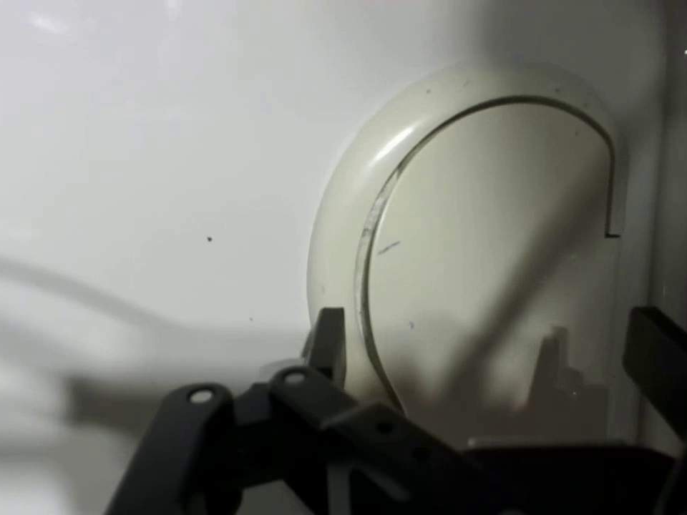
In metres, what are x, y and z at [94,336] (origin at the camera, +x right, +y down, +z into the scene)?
(-0.072, 0.023, 0.160)

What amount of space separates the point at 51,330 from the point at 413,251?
11.1 cm

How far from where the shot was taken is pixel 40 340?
15.7 cm

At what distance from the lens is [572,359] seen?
21.3 cm

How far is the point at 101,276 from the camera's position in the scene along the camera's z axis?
6.24 inches

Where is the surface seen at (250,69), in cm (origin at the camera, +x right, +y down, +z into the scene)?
(-2.8, -5.7, 16.2)

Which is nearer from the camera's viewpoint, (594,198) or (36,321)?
(36,321)

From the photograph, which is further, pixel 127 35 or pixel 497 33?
pixel 497 33

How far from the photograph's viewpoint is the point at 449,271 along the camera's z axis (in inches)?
7.31

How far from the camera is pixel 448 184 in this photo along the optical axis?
0.181 meters

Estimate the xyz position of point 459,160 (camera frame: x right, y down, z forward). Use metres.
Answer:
(0.040, -0.034, 0.181)

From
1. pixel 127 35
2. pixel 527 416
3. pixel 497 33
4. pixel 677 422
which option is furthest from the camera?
pixel 527 416

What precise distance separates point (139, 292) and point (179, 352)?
0.072 ft

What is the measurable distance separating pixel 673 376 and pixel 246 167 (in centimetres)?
13.4

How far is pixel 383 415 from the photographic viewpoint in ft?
0.310

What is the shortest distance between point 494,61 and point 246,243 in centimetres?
10.8

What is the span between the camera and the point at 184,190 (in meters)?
0.161

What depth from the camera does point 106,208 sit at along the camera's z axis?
15.6cm

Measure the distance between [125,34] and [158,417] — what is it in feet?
0.347

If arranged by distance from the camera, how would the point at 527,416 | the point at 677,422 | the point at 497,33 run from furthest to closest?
the point at 527,416
the point at 497,33
the point at 677,422

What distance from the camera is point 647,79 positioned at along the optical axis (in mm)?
214

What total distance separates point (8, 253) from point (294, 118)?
0.288 feet

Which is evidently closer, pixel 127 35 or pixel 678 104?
pixel 127 35
